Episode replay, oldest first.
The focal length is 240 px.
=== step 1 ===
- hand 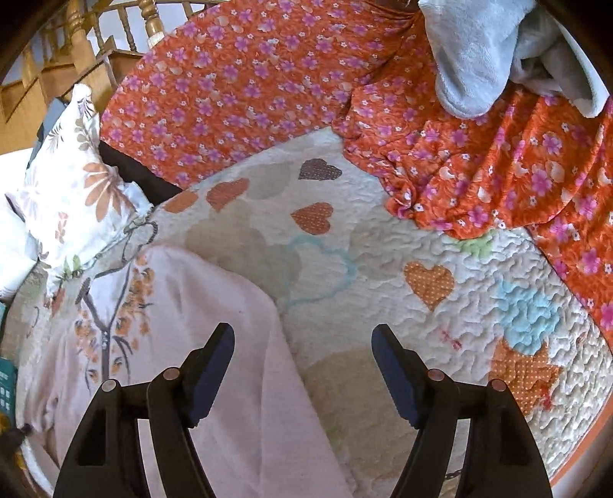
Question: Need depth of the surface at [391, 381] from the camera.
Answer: The camera sees the surface at [391, 381] at a depth of 8.1 centimetres.

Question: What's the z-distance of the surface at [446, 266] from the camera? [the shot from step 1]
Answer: The range from the camera to the surface at [446, 266] is 22.8 centimetres.

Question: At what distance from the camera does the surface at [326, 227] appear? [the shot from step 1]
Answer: From the lens, the surface at [326, 227] is about 30.4 centimetres away.

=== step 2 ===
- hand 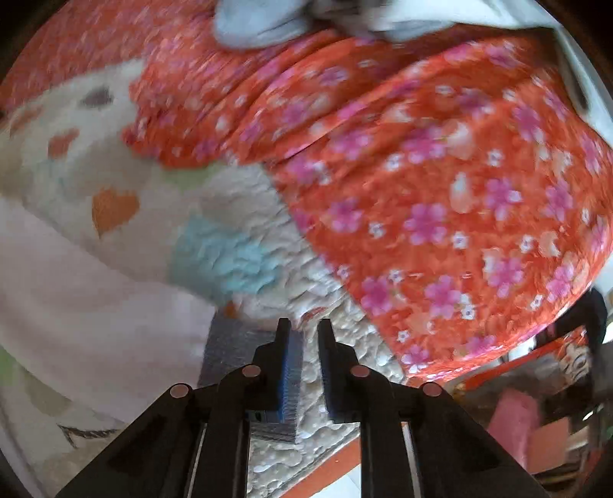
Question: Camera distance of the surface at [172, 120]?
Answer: The distance from the camera to the surface at [172, 120] is 20.8 centimetres.

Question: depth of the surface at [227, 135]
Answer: From the viewpoint of this photo, the surface at [227, 135] is 22.3 centimetres away.

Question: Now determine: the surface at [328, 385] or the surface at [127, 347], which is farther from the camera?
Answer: Between the surface at [328, 385] and the surface at [127, 347], the greater distance from the camera belongs to the surface at [127, 347].

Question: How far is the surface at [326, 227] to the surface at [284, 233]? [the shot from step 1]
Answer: Measured point to point, the surface at [326, 227] and the surface at [284, 233] are 5.6 centimetres apart.

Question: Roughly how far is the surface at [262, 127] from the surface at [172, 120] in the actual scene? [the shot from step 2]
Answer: The distance separating the surface at [262, 127] and the surface at [172, 120] is roughly 11.3 centimetres.

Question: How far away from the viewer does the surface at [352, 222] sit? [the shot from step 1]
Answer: The range from the camera to the surface at [352, 222] is 30.0 centimetres.

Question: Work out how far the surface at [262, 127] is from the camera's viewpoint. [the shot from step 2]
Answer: The surface at [262, 127] has a depth from the camera of 21.8 centimetres.

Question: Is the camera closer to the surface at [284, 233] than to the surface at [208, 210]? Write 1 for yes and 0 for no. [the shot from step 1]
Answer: 1

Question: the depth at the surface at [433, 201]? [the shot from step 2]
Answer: The z-distance from the camera to the surface at [433, 201] is 15.3 centimetres.

